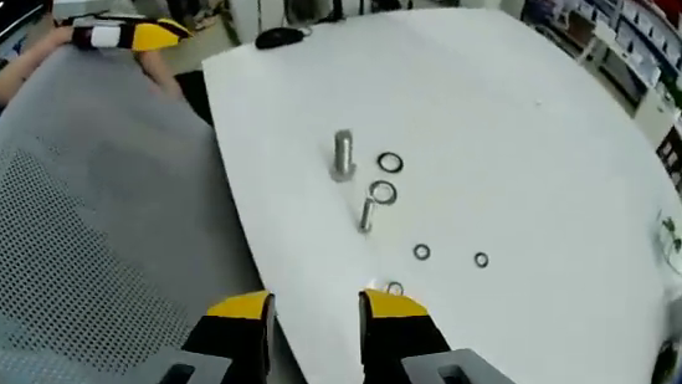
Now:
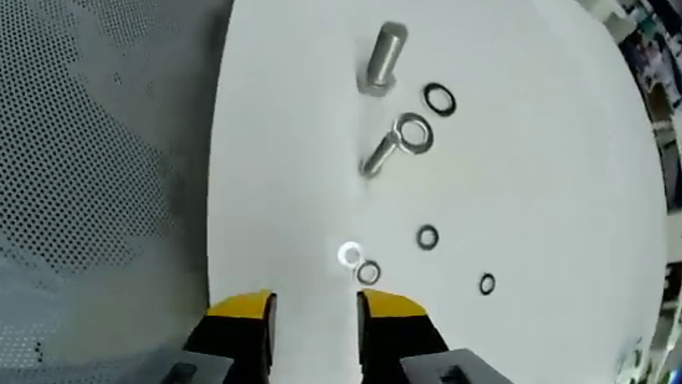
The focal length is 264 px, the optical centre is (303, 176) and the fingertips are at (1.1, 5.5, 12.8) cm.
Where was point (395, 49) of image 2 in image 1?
[348, 147]
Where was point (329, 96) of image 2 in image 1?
[318, 193]
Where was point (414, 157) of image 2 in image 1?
[389, 207]
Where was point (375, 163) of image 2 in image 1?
[366, 221]
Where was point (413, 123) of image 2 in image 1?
[379, 187]
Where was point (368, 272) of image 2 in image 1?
[394, 290]
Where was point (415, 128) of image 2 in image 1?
[382, 190]
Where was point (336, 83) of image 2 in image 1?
[318, 183]
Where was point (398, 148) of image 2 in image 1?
[375, 206]
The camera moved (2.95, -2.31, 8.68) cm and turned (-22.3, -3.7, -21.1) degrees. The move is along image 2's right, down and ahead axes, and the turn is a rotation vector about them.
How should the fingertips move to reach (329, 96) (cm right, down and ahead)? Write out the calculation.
In image 1: (318, 193)
Lens distortion: too large to triangulate
Estimated depth ≈ 21.0 cm
Right of the camera ≈ 2.1 cm
Down from the camera ≈ -6.7 cm
From the fingertips = (right, down, depth) − fingertips = (2.1, -6.7, 21.0) − (1.1, 5.5, 12.8) = (1.0, -12.2, 8.2) cm
Would the fingertips close on that exact spot? no
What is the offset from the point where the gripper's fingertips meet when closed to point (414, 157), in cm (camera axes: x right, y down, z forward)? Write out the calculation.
In image 1: (389, 207)
Lens distortion: too large to triangulate
Estimated depth ≈ 19.7 cm
Right of the camera ≈ 8.8 cm
Down from the camera ≈ -1.6 cm
From the fingertips = (right, down, depth) − fingertips = (8.8, -1.6, 19.7) − (1.1, 5.5, 12.8) = (7.7, -7.1, 6.9) cm
Would the fingertips close on that exact spot? no
